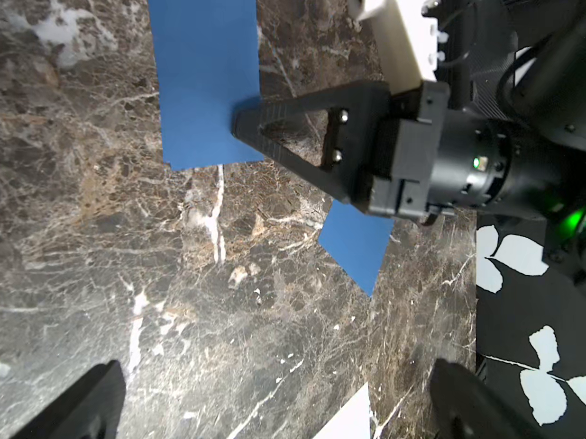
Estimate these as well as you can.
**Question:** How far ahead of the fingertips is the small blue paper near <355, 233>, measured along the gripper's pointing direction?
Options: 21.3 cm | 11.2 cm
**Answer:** 21.3 cm

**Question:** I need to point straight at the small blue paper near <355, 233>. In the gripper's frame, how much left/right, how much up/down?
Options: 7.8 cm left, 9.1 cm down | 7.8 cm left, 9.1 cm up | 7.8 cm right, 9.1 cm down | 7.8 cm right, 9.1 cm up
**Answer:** 7.8 cm right, 9.1 cm down

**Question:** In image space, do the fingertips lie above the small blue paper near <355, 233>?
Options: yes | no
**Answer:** no

